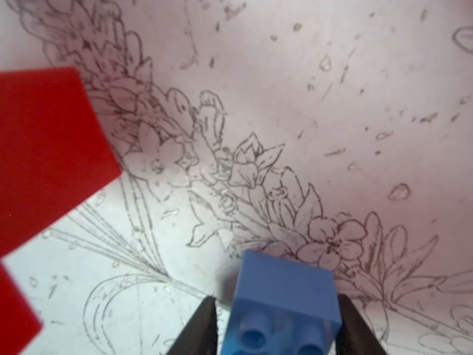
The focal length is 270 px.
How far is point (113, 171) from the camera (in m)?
0.084
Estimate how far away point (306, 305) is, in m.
0.075
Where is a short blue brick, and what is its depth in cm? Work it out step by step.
Position in the image: (283, 327)
Opposite edges: (227, 326), (328, 351)
Apparent span = √((328 - 227)² + (351 - 326)²) = 104 px
Physical span ≈ 2.8 cm
Distance = focal length × physical span / apparent span = 270 × 2.8 / 104 = 7.3 cm
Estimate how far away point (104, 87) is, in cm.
7.8
